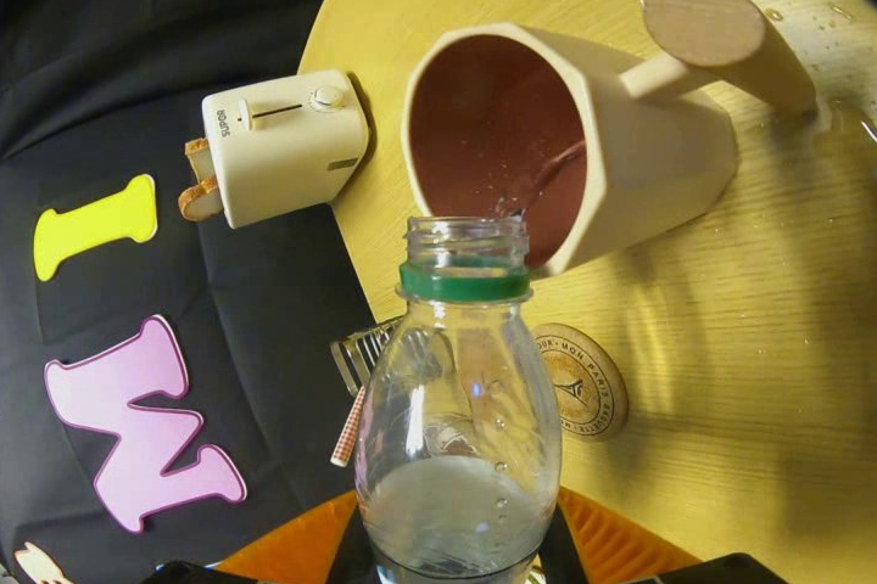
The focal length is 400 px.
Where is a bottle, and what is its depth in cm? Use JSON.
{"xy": [459, 416], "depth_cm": 8.8}
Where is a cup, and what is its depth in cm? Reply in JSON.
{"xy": [497, 136], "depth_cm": 13.3}
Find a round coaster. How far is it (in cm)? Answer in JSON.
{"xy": [584, 374], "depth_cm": 24.7}
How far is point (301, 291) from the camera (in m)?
0.62
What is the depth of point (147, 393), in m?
0.49
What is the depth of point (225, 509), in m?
0.50
